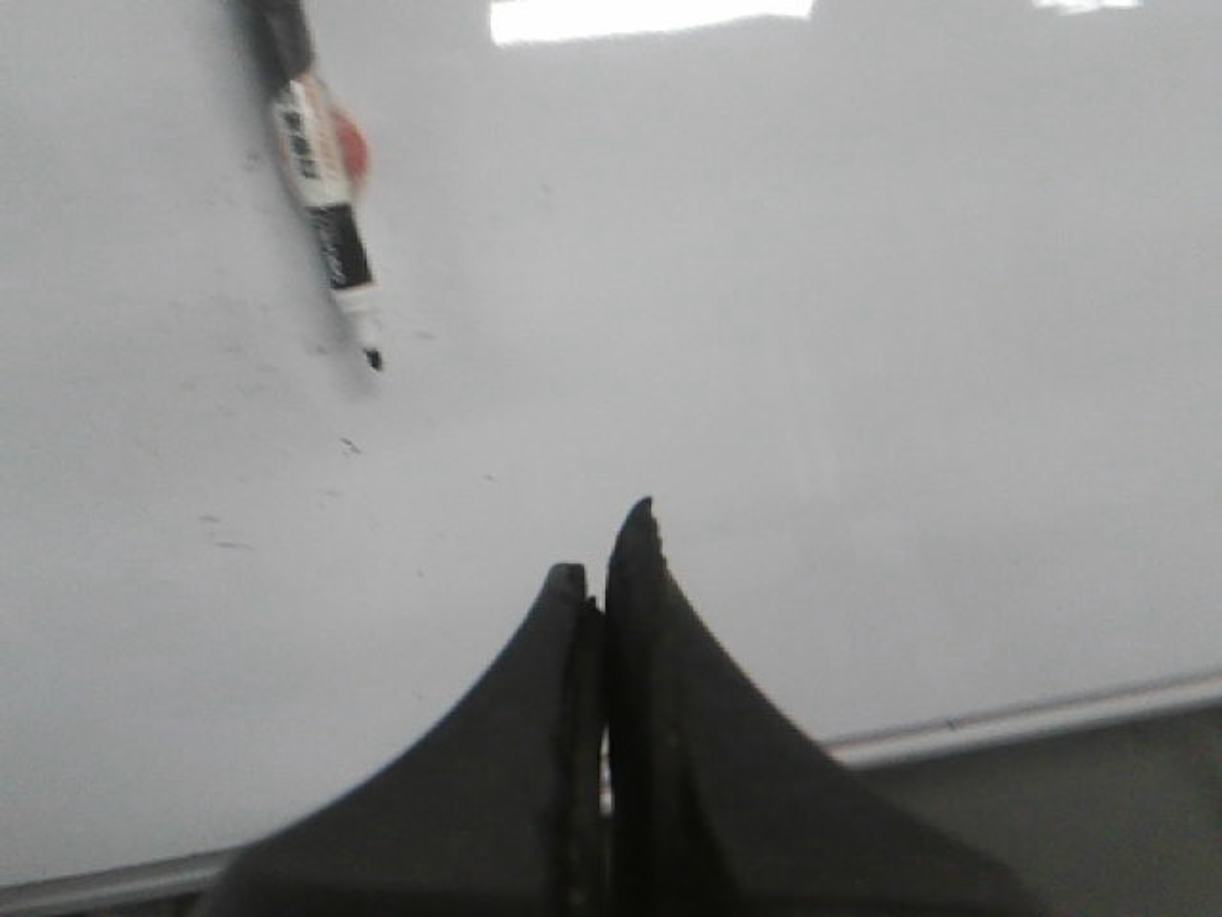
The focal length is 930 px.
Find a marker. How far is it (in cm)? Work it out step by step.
Location: (302, 109)
Edges: (292, 190), (349, 176)
Span in the image = √((349 - 292)² + (190 - 176)²) = 59 px
Real span ≈ 1.9 cm
Depth = focal length × real span / span in the image = 930 × 1.9 / 59 = 29.9 cm
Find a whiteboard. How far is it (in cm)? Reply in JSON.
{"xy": [850, 281], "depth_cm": 37.5}
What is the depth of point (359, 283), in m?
0.321
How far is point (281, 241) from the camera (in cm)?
33.6
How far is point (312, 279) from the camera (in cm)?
34.3
